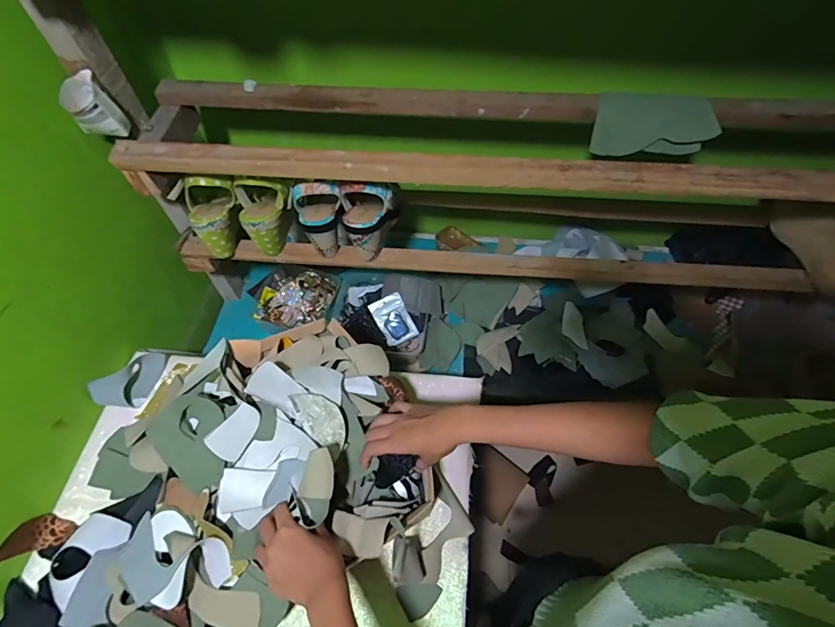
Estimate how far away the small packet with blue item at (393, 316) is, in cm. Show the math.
Opposite edges: (381, 298), (405, 342)
Physical size ≈ 10.3 cm
Apparent size = sqrt((405 - 381)^2 + (342 - 298)^2) = 50 px
Focal length ≈ 420 px
Distance from the camera = focal length * physical size / apparent size = 420 * 10.3 / 50 = 86.5 cm
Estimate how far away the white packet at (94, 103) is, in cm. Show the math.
Opposite edges: (75, 73), (125, 137)
Physical size ≈ 11.2 cm
Apparent size = sqrt((125 - 75)^2 + (137 - 73)^2) = 81 px
Distance from the camera = focal length * physical size / apparent size = 420 * 11.2 / 81 = 58.1 cm
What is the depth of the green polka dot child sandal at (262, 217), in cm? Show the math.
Opposite edges: (266, 179), (267, 255)
Physical size ≈ 12.7 cm
Apparent size = sqrt((267 - 266)^2 + (255 - 179)^2) = 76 px
Distance from the camera = focal length * physical size / apparent size = 420 * 12.7 / 76 = 70.2 cm
